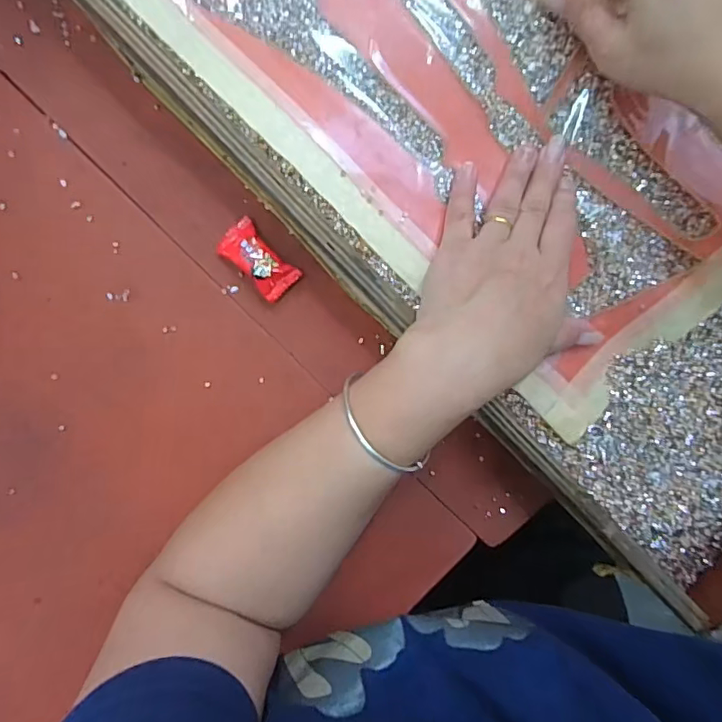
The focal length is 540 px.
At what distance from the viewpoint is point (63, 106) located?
12.54 inches

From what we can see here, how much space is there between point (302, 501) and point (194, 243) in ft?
0.57

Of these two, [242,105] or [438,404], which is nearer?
[438,404]

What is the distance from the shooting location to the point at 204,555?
0.28 m

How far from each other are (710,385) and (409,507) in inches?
8.37

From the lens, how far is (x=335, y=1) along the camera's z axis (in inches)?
12.28

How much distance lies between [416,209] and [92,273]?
0.661 feet

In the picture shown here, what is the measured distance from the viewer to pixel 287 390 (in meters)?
0.35

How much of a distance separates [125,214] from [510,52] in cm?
25.1

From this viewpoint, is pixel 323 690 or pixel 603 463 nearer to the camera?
pixel 323 690

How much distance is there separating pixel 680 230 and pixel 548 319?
0.13 meters

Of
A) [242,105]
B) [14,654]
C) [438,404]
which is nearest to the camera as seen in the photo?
[438,404]

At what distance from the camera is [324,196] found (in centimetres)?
31.1

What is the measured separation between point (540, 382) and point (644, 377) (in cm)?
7.2

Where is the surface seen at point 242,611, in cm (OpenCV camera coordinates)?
(-6.2, 13.1, 28.1)

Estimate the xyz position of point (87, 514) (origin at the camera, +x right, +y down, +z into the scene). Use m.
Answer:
(-0.178, 0.100, 0.348)

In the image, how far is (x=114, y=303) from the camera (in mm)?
333

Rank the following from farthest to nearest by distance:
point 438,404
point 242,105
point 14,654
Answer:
1. point 14,654
2. point 242,105
3. point 438,404

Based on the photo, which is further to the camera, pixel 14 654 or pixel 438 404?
pixel 14 654

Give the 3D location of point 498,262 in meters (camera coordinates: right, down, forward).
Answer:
(0.076, -0.054, 0.294)

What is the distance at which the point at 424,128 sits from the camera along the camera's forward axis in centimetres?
32.7

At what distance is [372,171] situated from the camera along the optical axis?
0.32 meters

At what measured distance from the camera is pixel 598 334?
0.34 metres
